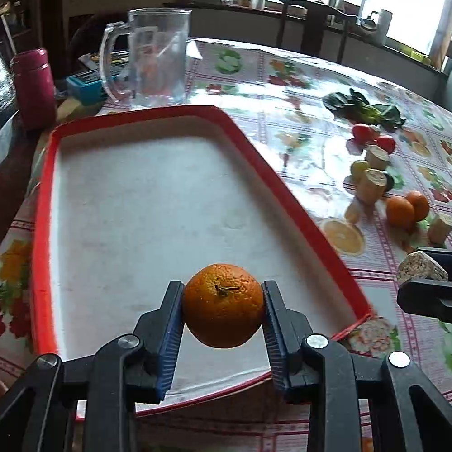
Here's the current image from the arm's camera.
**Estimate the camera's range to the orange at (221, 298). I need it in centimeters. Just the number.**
10.0

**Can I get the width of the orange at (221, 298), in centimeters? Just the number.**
3.2

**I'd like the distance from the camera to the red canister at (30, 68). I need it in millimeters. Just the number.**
310

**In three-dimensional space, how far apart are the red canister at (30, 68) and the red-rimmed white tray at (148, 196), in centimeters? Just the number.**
31.6

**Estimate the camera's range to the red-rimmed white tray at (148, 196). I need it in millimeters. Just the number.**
251

